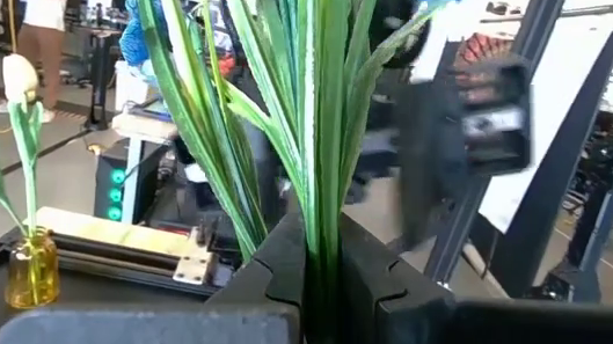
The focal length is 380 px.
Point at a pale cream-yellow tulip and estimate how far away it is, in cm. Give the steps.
Location: (20, 74)
Edges: (4, 79), (36, 76)
Size in pixels = sqrt((36 - 4)^2 + (79 - 76)^2) = 32 px
Actual size ≈ 3.8 cm
Depth = focal length * actual size / size in pixels = 380 * 3.8 / 32 = 45.1 cm
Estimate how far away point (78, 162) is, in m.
3.084
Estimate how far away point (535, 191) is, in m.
2.344
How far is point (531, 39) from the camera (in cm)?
51.0
